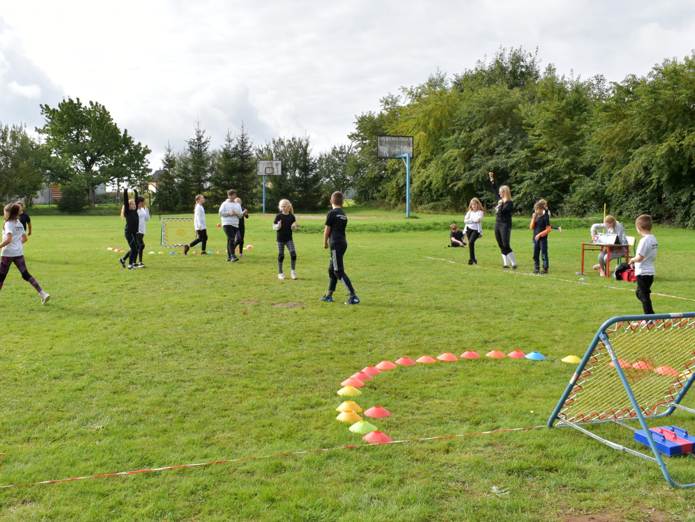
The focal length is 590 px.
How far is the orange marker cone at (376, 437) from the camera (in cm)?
435.2
